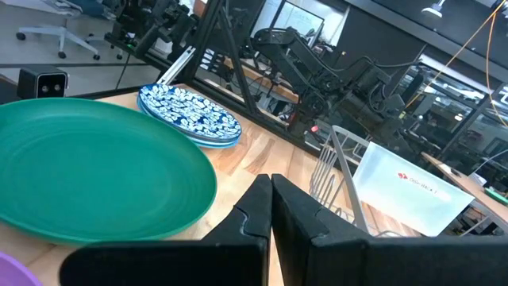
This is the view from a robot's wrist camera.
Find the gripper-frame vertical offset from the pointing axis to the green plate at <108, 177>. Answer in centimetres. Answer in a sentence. In the gripper's own frame, the vertical correction needed to align with the green plate at <108, 177> is 8.9cm down.
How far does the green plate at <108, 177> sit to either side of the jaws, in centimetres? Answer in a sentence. The horizontal offset in the image from the tool tip to the green plate at <108, 177> is 18.0cm to the left.
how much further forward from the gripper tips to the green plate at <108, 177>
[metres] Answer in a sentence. The axial distance from the jaws to the green plate at <108, 177> is 0.169m.
